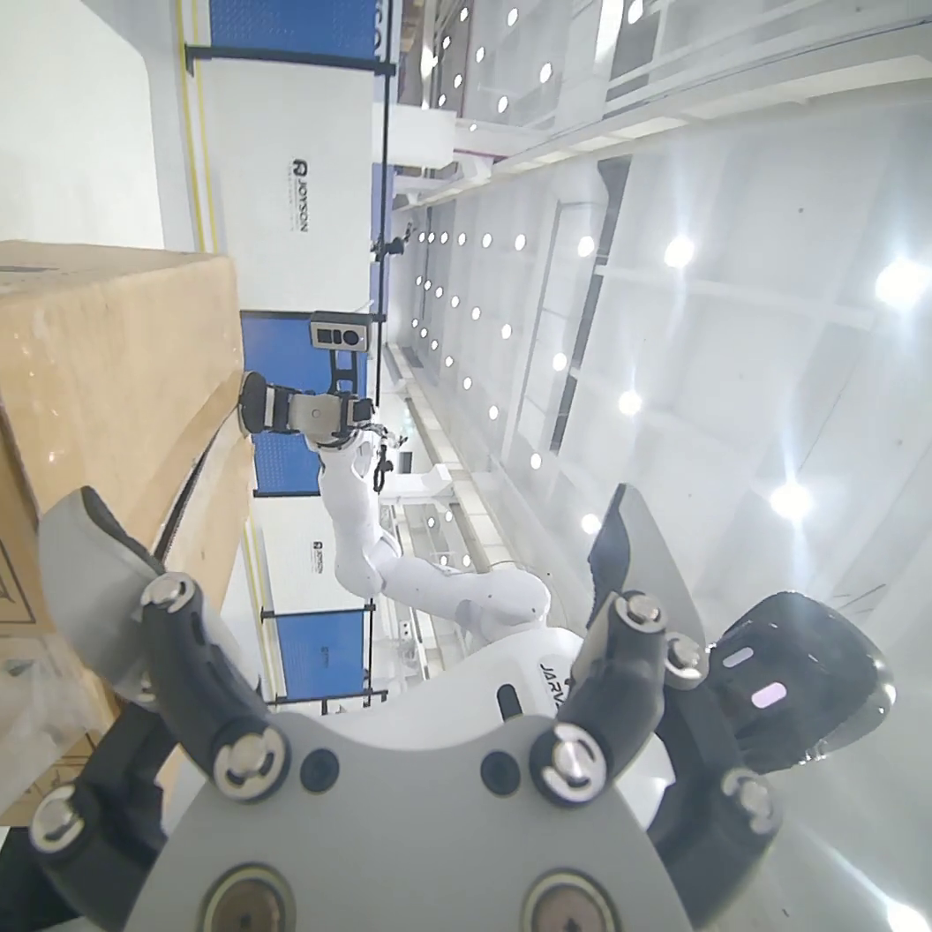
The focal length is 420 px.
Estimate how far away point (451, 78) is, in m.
5.100
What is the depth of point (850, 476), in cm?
334.4
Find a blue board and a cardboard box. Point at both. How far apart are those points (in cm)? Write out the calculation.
Blue board: pixel (321, 649), depth ≈ 398.9 cm
Cardboard box: pixel (32, 373), depth ≈ 10.5 cm
Difference across the image ≈ 185.8 cm
Depth difference = 398.9 − 10.5 = 388.4 cm
Straight-line distance = √(difference across the image² + depth difference²) = √(185.8² + 388.4²) = 430.6 cm
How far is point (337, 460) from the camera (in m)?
0.583
